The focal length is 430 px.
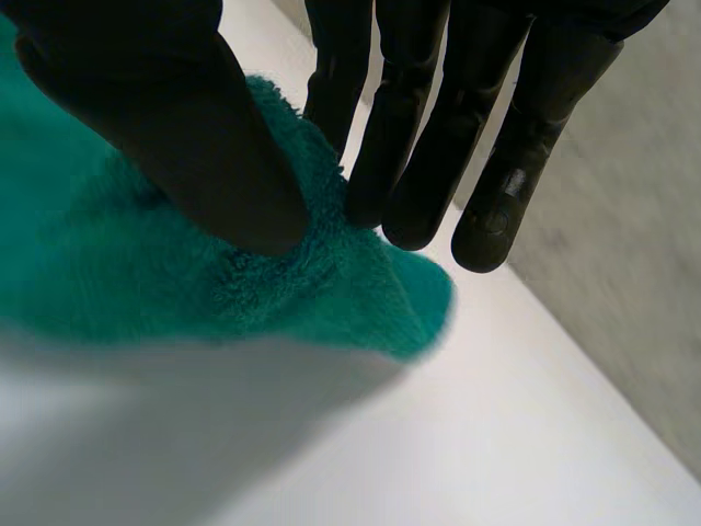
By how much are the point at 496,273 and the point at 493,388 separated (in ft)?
0.778

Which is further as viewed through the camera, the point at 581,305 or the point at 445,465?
the point at 581,305

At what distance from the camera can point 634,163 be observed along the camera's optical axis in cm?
52.3

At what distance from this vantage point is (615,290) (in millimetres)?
551

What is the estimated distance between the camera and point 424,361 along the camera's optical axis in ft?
1.073

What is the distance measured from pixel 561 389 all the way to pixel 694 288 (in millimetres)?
220

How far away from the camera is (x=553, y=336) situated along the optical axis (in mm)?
537

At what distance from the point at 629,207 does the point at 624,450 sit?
28.4 centimetres

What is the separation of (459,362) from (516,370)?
0.090 metres

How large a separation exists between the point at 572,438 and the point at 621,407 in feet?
0.641

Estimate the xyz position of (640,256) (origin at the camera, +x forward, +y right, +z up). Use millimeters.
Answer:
(531, 364, 3)

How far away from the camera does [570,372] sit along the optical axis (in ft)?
1.634

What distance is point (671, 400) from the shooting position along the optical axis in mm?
529

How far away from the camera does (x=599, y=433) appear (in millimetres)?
435

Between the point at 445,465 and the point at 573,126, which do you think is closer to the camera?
the point at 445,465

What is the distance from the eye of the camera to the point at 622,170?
53.1 cm

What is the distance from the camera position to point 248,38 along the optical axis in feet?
1.936

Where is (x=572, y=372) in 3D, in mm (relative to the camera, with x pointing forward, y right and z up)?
(500, 263, -131)

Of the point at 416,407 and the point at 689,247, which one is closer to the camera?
the point at 416,407

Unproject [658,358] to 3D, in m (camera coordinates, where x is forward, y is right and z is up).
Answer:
(0.532, 0.388, -0.124)

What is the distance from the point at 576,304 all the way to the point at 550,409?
22.9 centimetres
